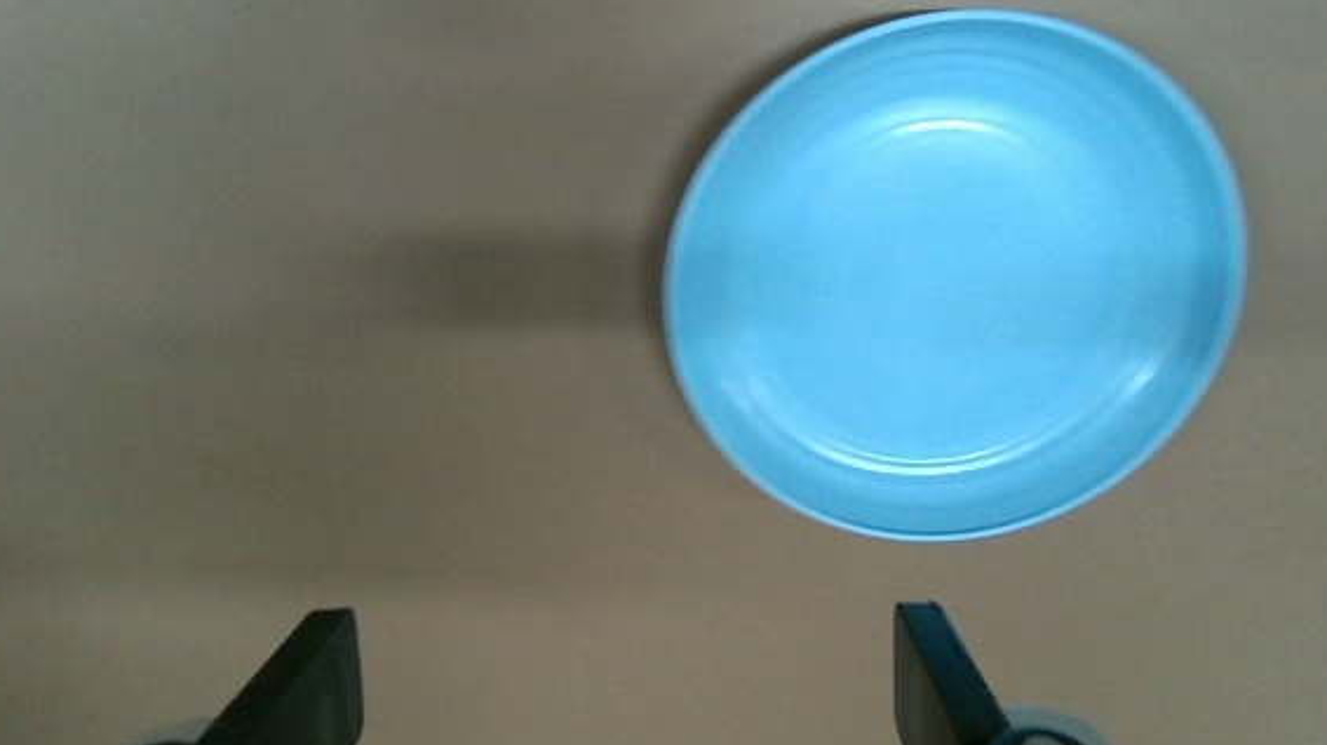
Find the true width of the blue plate. I need it in cm.
Answer:
19.7
